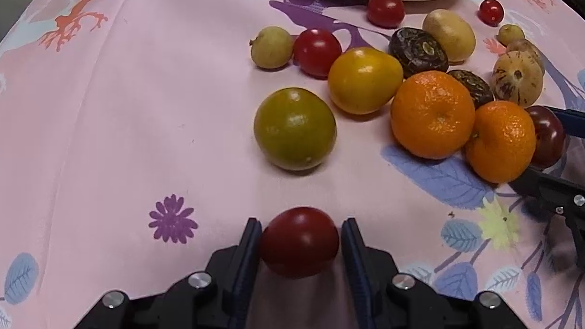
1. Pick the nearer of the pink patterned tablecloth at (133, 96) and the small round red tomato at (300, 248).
the small round red tomato
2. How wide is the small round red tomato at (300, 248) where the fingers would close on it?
31mm
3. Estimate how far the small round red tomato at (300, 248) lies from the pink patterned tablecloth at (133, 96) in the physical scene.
151mm
